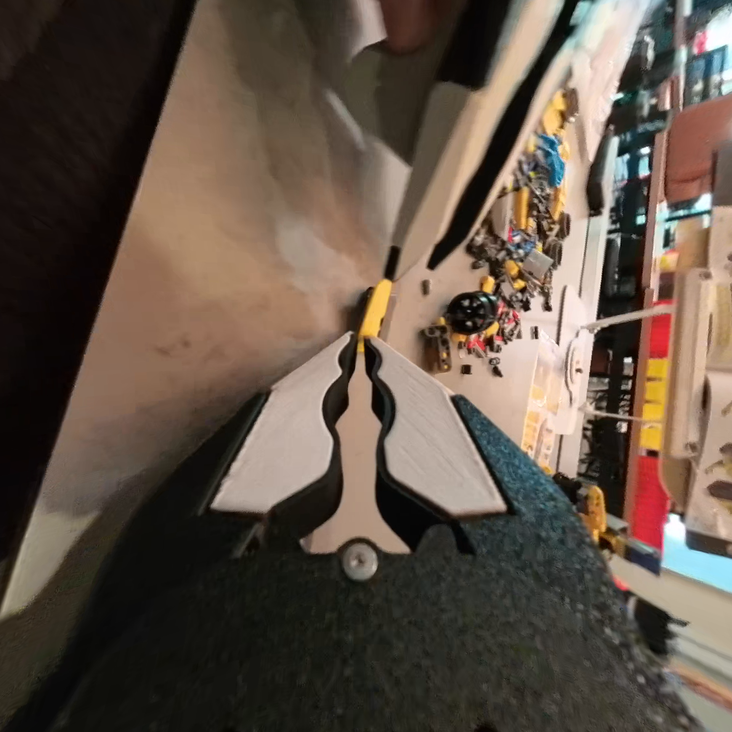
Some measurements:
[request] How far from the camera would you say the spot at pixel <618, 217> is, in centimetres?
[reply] 167.8
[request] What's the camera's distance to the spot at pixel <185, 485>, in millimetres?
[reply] 68
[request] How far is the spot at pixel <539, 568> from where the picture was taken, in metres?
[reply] 0.055
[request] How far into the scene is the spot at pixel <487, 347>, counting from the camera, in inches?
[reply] 10.7
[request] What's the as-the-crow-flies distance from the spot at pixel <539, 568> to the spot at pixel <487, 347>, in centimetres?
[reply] 23.6
